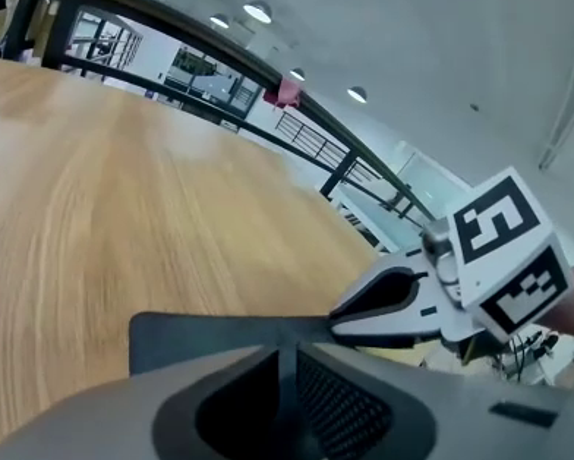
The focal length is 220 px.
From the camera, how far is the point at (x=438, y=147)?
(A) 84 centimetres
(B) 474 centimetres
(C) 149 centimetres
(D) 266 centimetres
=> (B)
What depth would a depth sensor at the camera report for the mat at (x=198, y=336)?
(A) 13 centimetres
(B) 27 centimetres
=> (A)
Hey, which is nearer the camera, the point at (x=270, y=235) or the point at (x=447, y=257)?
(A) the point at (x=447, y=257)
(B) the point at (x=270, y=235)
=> (A)
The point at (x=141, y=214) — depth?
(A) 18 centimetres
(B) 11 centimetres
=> (A)
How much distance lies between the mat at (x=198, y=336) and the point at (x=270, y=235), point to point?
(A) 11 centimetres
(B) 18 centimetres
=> (B)
